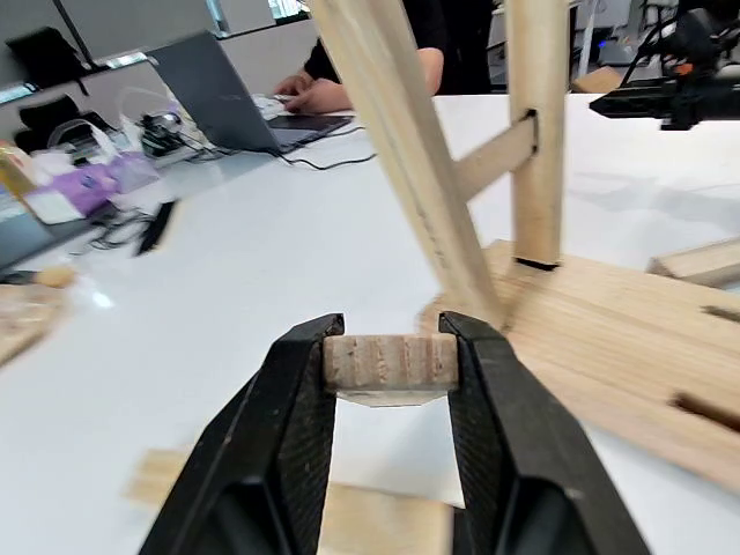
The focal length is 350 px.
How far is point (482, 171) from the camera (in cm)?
20.8
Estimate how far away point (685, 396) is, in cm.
19.4
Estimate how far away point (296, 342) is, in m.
0.079
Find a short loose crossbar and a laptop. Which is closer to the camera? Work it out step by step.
Short loose crossbar: at (391, 361), depth ~ 8.1 cm
Laptop: at (230, 94), depth ~ 72.6 cm
Compare the depths: 8.1 < 72.6
Answer: short loose crossbar
